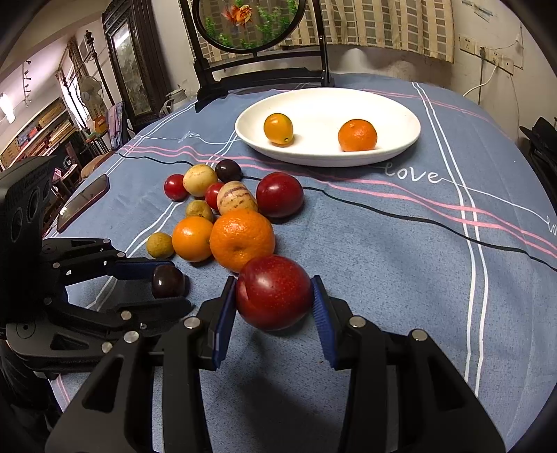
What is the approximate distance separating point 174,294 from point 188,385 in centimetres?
10.6

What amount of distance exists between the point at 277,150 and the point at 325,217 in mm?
81

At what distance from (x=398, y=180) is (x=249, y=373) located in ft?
0.70

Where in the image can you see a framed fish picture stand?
(258,70)

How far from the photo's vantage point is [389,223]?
0.16 metres

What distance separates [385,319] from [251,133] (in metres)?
0.27

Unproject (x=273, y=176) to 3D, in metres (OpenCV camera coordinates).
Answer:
(-0.002, -0.042, 0.173)

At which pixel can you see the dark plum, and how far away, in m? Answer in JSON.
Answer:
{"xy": [168, 281], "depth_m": 0.141}

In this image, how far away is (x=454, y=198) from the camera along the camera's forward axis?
153mm

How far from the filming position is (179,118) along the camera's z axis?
47.4 cm

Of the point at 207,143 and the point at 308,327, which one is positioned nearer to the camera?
the point at 308,327

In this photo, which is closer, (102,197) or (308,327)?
(308,327)

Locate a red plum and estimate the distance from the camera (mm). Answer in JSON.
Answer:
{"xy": [274, 292], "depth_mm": 99}

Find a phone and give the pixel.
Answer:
[84,202]

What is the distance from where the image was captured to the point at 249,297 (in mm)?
101

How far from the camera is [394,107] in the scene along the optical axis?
258mm

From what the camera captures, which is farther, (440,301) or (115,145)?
(115,145)

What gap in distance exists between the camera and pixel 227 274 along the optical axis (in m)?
0.16

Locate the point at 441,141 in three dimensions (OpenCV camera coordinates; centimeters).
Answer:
(23.1, -11.9, 21.3)

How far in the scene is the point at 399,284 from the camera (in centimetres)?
12.5

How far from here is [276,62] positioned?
93.0cm
